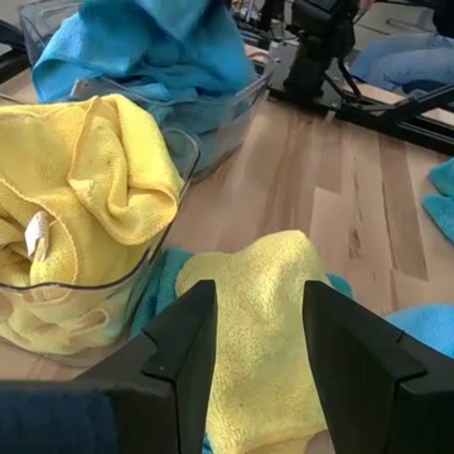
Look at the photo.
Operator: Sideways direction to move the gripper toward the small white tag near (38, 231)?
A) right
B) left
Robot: B
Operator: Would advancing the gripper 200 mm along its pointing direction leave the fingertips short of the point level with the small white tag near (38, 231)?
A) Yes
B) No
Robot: B
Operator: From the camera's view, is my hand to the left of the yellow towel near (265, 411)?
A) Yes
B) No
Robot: A
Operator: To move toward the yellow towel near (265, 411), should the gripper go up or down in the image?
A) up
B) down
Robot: B
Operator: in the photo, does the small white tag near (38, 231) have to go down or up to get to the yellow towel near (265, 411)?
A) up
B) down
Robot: B
